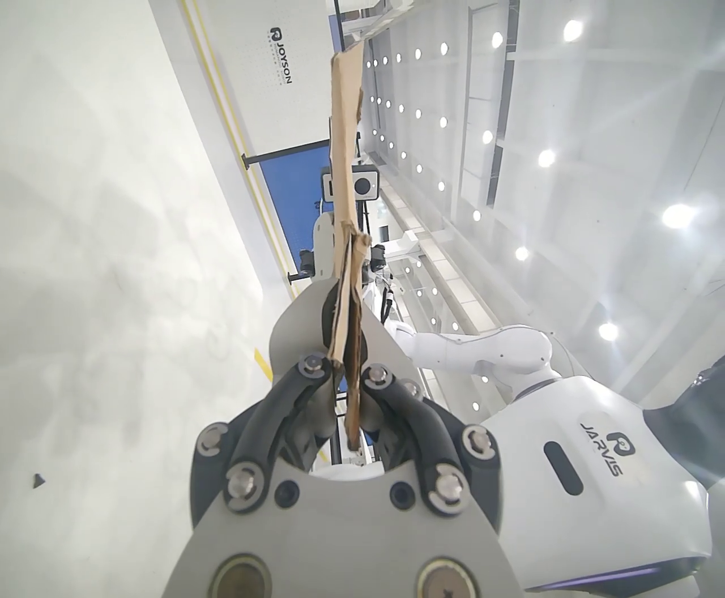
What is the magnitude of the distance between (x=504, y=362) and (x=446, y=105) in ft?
21.52

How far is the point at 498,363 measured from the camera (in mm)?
544

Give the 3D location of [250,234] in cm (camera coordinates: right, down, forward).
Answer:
(-89.5, -64.4, 250.4)

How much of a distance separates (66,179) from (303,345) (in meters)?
0.25

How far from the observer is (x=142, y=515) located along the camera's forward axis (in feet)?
0.68

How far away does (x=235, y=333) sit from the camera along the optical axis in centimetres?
47.2

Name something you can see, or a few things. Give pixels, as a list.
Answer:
- cardboard (346, 237)

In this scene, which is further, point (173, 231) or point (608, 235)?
point (608, 235)

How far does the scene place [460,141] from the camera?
5.27 meters

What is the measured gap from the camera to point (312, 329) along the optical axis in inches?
4.31

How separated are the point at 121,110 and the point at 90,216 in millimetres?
145

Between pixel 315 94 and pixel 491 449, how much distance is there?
9.749 ft

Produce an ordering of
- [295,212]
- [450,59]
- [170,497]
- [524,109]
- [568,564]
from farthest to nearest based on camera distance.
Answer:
[450,59] → [524,109] → [295,212] → [568,564] → [170,497]

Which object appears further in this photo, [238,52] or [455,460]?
[238,52]

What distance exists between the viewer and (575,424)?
35.7 cm

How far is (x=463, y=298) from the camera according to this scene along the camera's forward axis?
229.87 inches

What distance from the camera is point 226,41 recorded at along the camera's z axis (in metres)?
2.05

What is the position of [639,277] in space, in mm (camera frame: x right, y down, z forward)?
(3701, -341, 3177)
